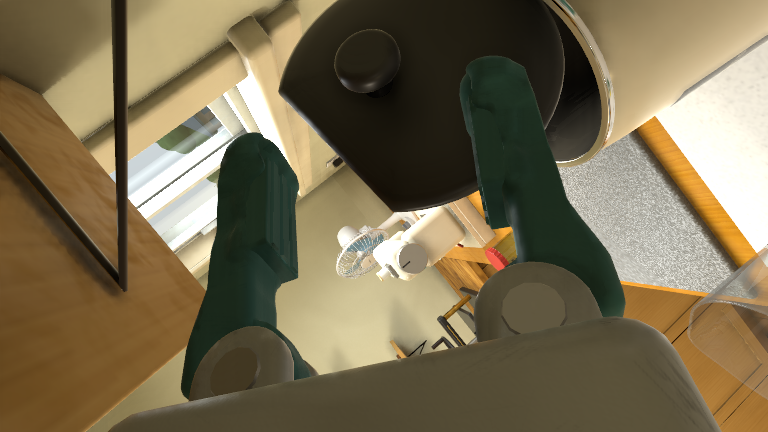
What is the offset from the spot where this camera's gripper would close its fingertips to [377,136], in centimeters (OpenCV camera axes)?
(0.1, -0.7, 4.2)

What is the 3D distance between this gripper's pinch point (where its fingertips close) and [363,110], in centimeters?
5.1

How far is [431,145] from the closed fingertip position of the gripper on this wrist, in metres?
0.039

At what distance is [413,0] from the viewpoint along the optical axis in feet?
0.588

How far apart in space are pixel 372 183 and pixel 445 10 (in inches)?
2.99

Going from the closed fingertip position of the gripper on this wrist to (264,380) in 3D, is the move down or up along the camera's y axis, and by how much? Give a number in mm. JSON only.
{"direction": "down", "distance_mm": 50}

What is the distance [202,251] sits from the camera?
1.592 m

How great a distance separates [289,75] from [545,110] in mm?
108

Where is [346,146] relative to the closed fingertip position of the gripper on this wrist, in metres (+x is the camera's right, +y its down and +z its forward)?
(-0.011, -0.004, 0.048)

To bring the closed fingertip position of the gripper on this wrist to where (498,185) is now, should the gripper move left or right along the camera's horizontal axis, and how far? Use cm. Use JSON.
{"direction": "right", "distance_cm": 2.6}

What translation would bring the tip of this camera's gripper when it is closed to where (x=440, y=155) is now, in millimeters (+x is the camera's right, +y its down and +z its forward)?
(23, 2, 32)

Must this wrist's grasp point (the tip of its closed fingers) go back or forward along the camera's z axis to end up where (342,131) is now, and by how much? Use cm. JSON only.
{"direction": "forward", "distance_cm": 4.9}

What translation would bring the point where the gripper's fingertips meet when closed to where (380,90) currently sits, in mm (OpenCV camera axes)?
(2, -24, 43)

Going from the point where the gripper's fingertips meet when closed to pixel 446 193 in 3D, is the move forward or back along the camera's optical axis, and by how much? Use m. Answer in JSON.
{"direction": "forward", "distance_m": 0.030}

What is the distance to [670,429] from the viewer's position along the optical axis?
0.038 meters

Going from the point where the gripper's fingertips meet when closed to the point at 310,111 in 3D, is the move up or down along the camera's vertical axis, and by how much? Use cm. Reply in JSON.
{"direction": "up", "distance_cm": 2.0}

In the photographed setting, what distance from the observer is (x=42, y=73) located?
0.287 meters

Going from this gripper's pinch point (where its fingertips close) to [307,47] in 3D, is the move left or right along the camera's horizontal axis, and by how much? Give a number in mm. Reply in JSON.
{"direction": "left", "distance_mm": 30}

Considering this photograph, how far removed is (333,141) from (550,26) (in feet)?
0.303

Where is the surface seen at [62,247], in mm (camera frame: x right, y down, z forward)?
(-135, 13, 183)
